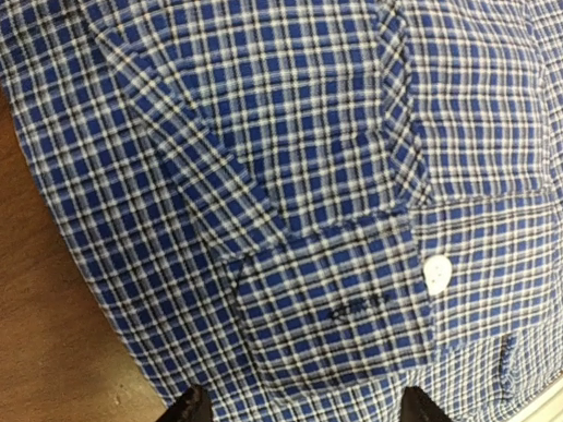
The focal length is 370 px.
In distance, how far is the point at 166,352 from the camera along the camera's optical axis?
0.102 meters

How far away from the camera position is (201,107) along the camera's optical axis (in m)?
0.089

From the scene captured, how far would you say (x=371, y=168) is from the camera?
0.097 m

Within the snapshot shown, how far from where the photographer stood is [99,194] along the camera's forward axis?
0.090 m

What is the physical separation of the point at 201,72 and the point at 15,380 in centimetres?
12.3

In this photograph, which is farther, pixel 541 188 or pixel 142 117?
pixel 541 188

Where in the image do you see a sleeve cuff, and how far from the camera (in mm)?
[336,309], 99 mm

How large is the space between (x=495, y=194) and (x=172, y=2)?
11.1 cm

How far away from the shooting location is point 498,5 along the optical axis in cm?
10.1

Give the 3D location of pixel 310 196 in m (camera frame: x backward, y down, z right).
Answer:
(-0.096, -0.004, 0.008)

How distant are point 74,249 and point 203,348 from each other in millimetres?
48

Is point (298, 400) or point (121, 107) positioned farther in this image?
point (298, 400)

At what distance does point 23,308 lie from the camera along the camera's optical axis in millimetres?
96

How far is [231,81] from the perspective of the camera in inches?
3.49

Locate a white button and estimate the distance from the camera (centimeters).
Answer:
(438, 273), 10.7 centimeters

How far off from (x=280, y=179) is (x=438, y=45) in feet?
0.201

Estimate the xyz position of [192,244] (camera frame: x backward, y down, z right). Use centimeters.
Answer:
(-9.8, 0.9, -2.4)

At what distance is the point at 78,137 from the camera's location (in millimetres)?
86
